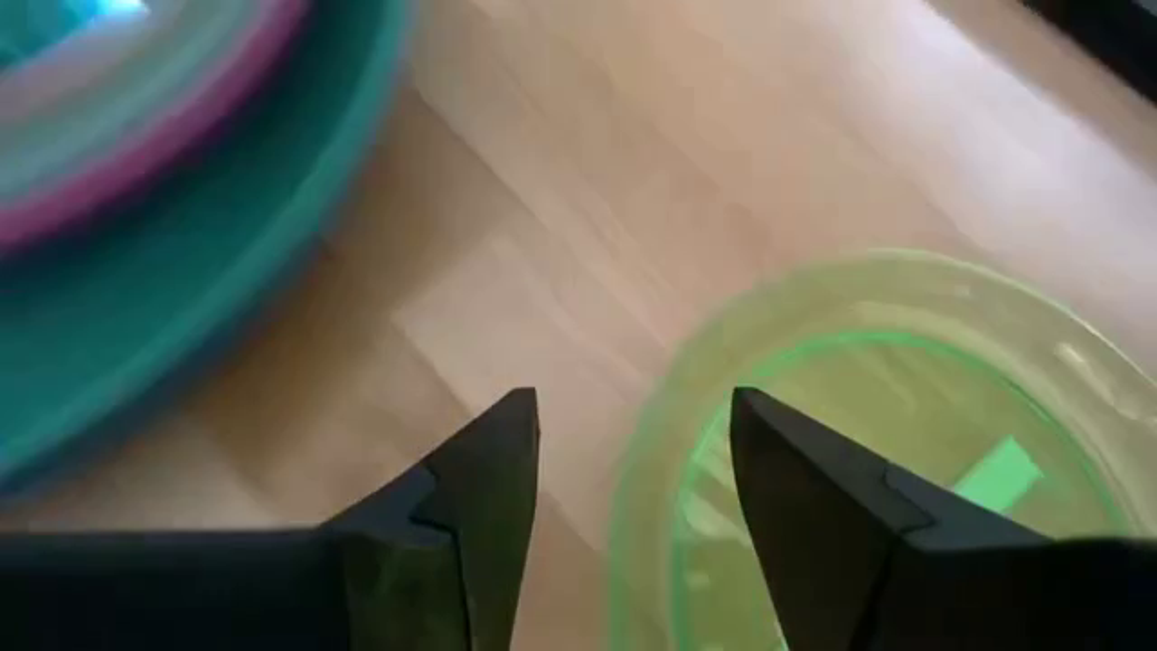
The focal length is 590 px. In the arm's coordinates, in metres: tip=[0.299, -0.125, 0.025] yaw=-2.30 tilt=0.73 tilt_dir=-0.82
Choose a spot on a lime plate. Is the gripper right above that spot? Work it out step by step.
Lime plate: at (886, 434)
Where the gripper would land: (613, 447)
Gap right in the image: about 0.070 m
Gap up in the image: about 0.005 m
Image right, in the arm's axes = (cos(yaw), sin(yaw)) = (cos(-2.30), sin(-2.30)) = (-0.666, -0.746)
Image up, in the arm's axes = (-sin(yaw), cos(yaw)) = (0.746, -0.666)
Move = gap right * image right + gap up * image up = 0.070 * (-0.666, -0.746) + 0.005 * (0.746, -0.666) = (-0.043, -0.056) m
Goal = tip + move = (0.299, -0.125) + (-0.043, -0.056) = (0.256, -0.181) m
Distance to move = sqrt((-0.043)^2 + (-0.056)^2) = 0.071 m
Lined up (within 0.02 m)? 0.071 >= 0.02, so no
